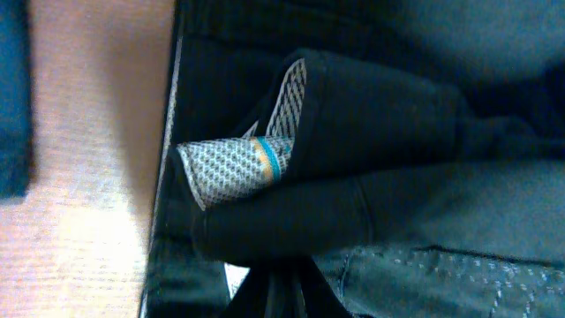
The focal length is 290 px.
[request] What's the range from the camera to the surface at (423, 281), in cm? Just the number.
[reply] 11.6
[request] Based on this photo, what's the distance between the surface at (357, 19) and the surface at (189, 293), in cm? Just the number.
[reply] 11.1
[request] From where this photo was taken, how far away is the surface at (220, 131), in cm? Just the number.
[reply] 8.9
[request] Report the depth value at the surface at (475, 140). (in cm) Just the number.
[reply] 10.5
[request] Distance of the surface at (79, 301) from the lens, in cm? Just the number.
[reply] 10.1
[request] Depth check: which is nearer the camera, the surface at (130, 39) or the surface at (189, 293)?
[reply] surface at (130, 39)
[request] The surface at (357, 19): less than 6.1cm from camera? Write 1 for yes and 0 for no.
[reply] 0
